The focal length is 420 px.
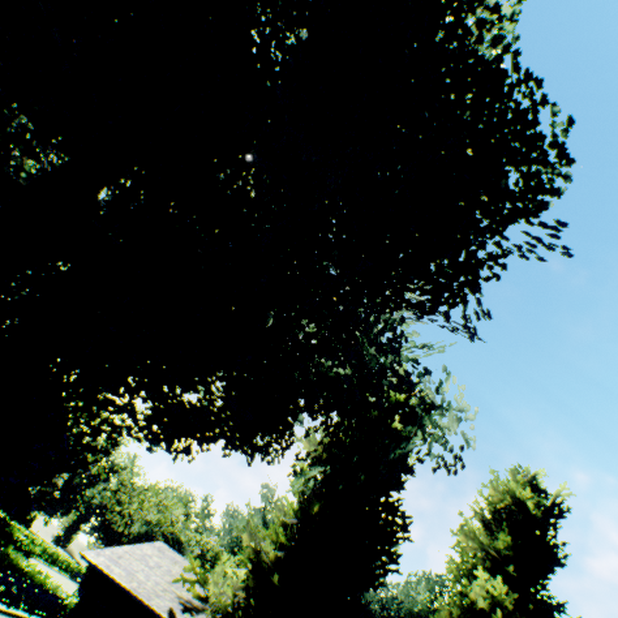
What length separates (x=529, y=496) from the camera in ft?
99.8

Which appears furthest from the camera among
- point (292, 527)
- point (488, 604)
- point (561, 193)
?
point (488, 604)

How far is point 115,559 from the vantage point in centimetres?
1620

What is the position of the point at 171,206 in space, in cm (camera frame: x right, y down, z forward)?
(-569, -423, 1778)

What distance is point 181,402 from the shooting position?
1894 cm

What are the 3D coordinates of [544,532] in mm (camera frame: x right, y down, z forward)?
(16310, 15491, 27748)

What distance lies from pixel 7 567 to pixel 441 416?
36680 millimetres

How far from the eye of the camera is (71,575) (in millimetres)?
80155

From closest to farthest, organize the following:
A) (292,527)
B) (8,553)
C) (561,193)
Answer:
(561,193) < (292,527) < (8,553)

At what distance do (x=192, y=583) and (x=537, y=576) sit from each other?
2312 centimetres

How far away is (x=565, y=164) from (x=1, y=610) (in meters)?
36.3

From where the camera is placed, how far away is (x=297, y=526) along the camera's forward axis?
62.2 ft

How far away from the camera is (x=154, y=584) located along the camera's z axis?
16.0 meters

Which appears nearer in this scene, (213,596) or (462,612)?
(213,596)

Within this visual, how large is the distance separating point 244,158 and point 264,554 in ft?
68.0

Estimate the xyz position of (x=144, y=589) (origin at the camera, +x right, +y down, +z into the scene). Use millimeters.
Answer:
(-5974, 10244, 15099)

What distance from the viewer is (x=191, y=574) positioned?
19164 millimetres

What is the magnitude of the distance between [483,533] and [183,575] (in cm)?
2179

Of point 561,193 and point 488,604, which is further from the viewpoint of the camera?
point 488,604

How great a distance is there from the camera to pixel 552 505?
29413 mm

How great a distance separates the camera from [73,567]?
79871 millimetres

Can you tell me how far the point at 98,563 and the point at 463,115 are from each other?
65.4 feet

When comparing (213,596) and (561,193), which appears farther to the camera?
(213,596)
